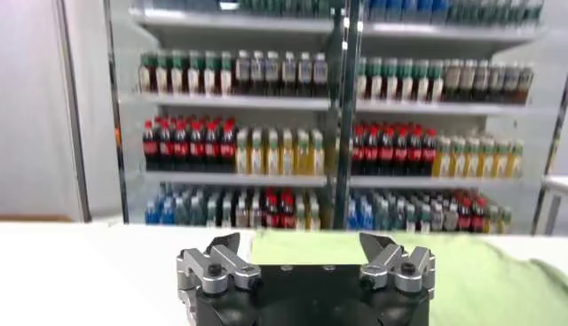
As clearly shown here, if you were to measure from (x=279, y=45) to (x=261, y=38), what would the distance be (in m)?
0.084

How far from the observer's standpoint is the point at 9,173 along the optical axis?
1967mm

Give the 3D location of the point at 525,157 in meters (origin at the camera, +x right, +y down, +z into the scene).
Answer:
(1.192, -0.043, 1.437)

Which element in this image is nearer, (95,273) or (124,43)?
(95,273)

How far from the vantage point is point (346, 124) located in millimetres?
1234

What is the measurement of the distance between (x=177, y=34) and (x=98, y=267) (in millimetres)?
1085

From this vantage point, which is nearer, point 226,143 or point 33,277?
point 33,277

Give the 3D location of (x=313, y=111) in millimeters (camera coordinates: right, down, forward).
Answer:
(127, -257, 1375)

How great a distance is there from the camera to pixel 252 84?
1257 millimetres

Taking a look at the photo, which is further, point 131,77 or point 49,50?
point 49,50

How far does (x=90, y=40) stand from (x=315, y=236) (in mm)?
1945

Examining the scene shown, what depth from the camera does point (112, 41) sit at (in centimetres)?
112.9

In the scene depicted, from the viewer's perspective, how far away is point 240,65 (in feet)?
3.990

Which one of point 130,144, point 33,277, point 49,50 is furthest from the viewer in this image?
point 49,50

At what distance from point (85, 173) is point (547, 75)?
2712 mm

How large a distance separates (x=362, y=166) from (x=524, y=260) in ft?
2.521

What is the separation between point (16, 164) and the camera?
1951mm

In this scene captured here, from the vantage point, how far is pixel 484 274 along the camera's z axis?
473mm

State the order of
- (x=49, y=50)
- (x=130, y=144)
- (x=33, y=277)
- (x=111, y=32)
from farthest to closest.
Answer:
(x=49, y=50) → (x=130, y=144) → (x=111, y=32) → (x=33, y=277)

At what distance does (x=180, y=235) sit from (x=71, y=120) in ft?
5.906

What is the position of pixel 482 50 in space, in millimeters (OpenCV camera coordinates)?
(899, -532, 1326)

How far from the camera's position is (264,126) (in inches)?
53.80

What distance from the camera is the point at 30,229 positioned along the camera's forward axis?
561mm
